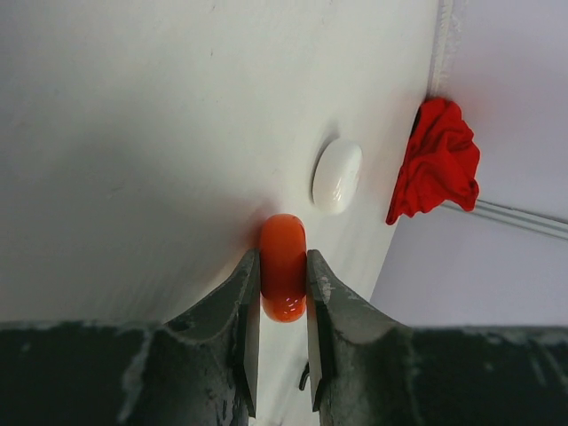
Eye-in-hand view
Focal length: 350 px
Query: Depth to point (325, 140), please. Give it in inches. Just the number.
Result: 8.2
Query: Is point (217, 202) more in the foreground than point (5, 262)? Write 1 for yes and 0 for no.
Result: 0
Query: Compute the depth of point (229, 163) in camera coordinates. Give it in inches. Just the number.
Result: 4.9
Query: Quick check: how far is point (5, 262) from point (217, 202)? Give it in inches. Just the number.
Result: 2.7
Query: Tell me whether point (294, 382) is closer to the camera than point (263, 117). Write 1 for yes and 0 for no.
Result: 0
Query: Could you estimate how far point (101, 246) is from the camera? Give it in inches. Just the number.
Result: 3.4
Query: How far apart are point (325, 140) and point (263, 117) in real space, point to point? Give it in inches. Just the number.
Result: 3.1
